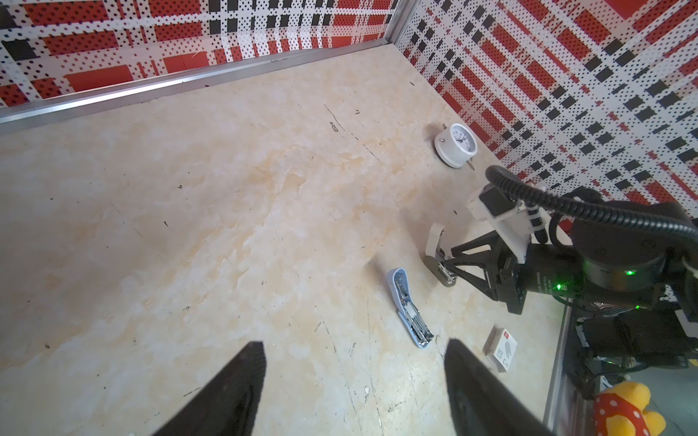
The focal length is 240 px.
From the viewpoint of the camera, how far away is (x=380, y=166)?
0.464 meters

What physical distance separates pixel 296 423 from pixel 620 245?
33.4cm

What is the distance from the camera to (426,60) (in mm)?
719

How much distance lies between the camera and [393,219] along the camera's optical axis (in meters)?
0.422

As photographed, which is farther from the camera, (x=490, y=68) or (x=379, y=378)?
(x=490, y=68)

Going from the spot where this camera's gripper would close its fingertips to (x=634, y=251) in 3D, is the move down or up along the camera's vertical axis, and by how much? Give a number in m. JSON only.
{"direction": "up", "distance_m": 0.024}

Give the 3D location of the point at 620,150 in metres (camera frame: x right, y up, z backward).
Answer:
(0.597, 0.136, -0.552)

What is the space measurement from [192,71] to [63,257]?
0.318 m

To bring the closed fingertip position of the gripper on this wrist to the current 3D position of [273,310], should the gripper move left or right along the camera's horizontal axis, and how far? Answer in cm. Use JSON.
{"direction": "left", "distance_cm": 9.5}

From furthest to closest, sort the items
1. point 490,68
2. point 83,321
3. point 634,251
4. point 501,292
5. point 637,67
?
point 490,68
point 637,67
point 501,292
point 83,321
point 634,251

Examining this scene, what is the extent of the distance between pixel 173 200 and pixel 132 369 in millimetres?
166

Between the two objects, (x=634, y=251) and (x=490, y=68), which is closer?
(x=634, y=251)

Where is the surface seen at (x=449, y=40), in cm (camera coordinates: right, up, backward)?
(25.6, 43.7, -66.0)

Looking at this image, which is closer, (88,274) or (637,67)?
(88,274)

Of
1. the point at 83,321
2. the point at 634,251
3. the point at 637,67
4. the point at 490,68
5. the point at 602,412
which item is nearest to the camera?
the point at 634,251

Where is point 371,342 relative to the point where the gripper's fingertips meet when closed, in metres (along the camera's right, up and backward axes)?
(0.023, -0.104, -0.227)

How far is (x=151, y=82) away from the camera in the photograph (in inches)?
14.69

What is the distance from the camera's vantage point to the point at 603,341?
42.5cm

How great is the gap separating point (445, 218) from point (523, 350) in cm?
24.3

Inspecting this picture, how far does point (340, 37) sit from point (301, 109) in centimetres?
29.2

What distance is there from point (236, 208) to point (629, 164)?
81.3 cm

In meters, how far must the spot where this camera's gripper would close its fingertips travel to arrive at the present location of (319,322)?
0.228

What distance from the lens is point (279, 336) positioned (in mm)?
283

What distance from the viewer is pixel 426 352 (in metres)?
0.346

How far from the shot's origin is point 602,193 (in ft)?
1.973

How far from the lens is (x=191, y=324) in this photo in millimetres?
256

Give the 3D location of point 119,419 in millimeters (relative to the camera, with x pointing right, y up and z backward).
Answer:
(-201, -164, -210)
